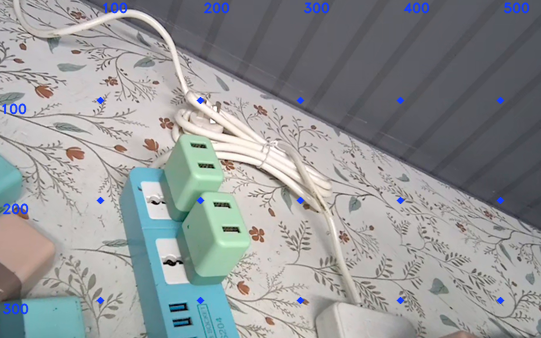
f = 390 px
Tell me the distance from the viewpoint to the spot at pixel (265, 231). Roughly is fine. It's about 37 cm away.
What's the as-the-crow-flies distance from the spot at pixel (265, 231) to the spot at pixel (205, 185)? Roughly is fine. ~12 cm
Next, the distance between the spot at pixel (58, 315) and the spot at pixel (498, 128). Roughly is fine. approx 62 cm
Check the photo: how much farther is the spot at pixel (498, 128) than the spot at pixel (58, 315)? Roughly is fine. Close to 44 cm.
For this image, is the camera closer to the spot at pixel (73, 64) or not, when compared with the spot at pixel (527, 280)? yes
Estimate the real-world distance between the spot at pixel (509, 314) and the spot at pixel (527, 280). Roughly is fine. 10 cm
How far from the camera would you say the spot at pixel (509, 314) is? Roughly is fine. It's about 48 cm away.
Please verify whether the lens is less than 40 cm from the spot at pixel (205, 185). yes
